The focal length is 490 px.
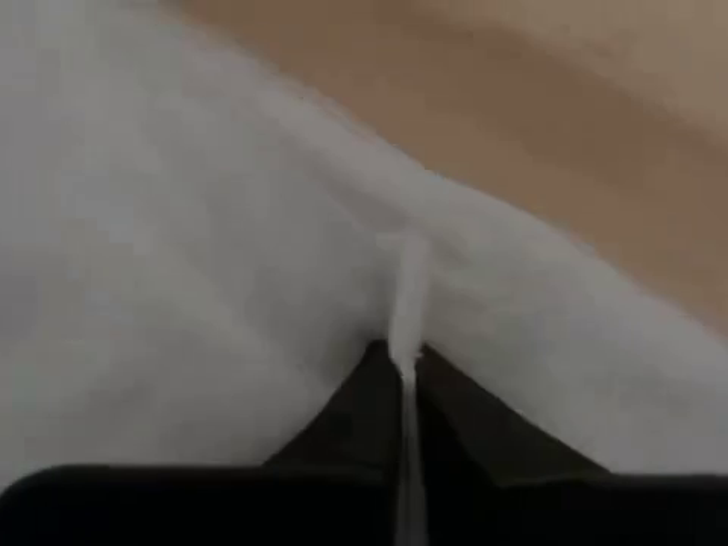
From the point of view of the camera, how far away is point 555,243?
10.9cm

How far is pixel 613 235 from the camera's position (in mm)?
108

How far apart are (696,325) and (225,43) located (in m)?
0.129

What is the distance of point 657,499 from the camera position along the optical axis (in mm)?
34

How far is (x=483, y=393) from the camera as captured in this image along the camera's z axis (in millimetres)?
78

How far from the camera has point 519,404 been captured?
10.5 centimetres

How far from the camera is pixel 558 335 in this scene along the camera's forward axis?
106mm

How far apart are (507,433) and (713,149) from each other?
85mm

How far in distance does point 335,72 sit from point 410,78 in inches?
0.73

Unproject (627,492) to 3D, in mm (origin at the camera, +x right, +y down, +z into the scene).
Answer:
(18, 15, 34)

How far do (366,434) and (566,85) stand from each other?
0.303 ft

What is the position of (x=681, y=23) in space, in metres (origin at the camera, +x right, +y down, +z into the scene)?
(0.071, -0.056, 0.110)

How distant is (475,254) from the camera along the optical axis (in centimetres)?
10.9

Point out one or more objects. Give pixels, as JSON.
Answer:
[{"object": "white garment", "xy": [405, 296]}]

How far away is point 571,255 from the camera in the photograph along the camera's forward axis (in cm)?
10.9
